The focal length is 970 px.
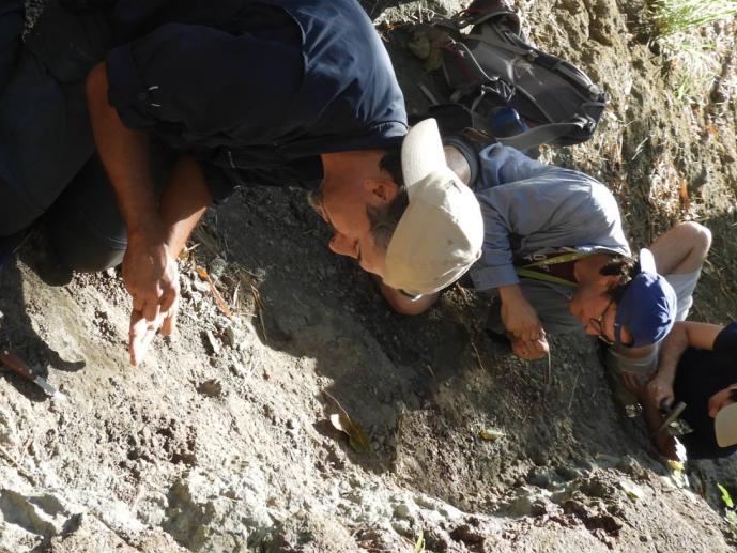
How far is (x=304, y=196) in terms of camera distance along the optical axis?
369cm

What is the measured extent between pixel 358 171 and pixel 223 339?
2.70 ft

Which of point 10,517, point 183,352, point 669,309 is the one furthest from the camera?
point 669,309

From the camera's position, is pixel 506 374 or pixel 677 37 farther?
pixel 677 37

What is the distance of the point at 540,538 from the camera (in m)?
3.19

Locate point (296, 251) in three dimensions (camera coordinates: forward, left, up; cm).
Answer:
(355, 27, 9)

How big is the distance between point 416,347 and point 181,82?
192 centimetres

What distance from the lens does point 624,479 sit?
13.0 ft

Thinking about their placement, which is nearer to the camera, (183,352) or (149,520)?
(149,520)

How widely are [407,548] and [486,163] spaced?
69.4 inches

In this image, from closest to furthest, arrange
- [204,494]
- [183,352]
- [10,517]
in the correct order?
[10,517] → [204,494] → [183,352]

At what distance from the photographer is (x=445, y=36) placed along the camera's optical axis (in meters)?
4.20

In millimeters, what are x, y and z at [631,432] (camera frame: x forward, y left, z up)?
(4582, -1168, -690)

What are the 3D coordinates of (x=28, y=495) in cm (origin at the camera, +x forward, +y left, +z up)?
(210, 75, -48)

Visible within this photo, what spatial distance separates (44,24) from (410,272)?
1.21 metres

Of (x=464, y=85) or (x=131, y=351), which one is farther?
(x=464, y=85)

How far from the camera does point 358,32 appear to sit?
91.9 inches

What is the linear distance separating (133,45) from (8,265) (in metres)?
0.74

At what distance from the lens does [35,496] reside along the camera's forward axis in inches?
82.8

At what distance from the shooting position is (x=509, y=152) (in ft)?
13.3

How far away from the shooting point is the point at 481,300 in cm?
413

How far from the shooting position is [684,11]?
600 centimetres

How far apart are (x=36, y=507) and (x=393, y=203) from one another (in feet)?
3.74
